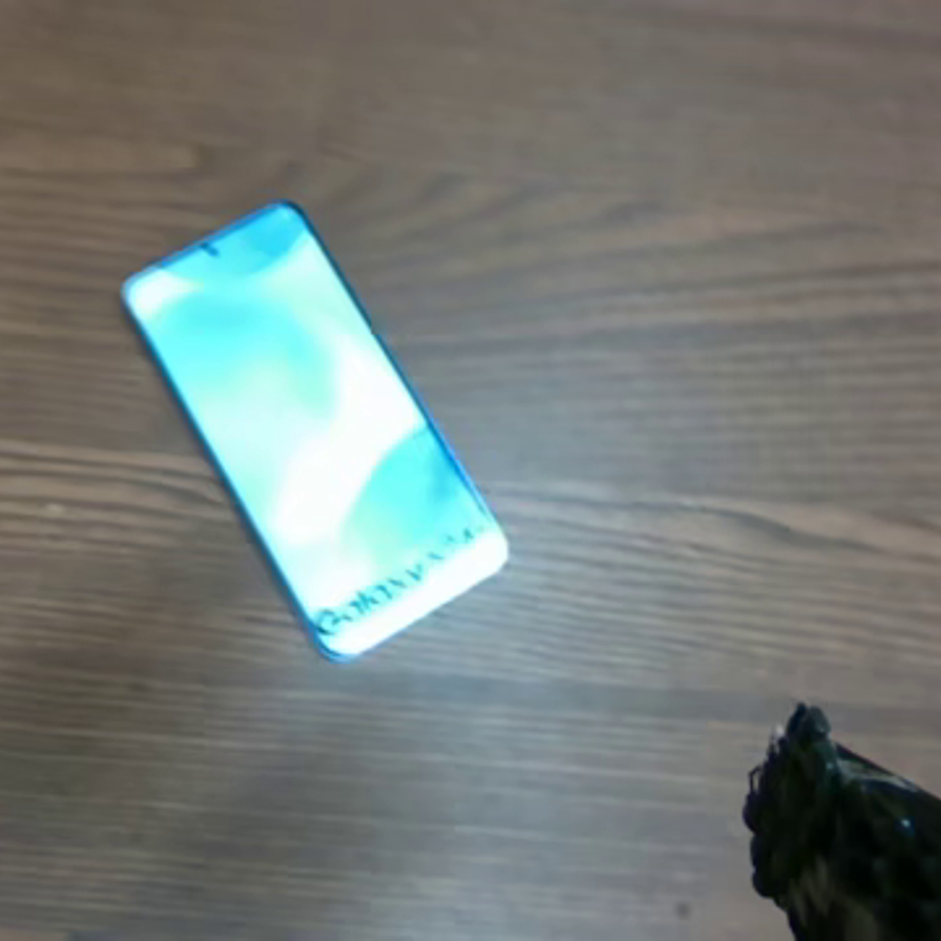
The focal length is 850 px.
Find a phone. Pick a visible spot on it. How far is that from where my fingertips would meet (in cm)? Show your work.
Where the fingertips would meet: pixel (365, 772), depth ≈ 9.5 cm
Phone: pixel (380, 534), depth ≈ 29.8 cm
Ahead = object depth − fingertip depth = 29.8 − 9.5 = 20.3 cm
Right of the fingertips ≈ 0.3 cm
Down from the fingertips ≈ -1.2 cm
Straight-line distance = √(ahead² + right² + down²) = √(20.3² + 0.3² + (-1.2)²) = 20.3 cm
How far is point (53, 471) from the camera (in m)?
0.303
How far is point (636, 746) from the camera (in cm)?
30.1
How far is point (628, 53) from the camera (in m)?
0.352
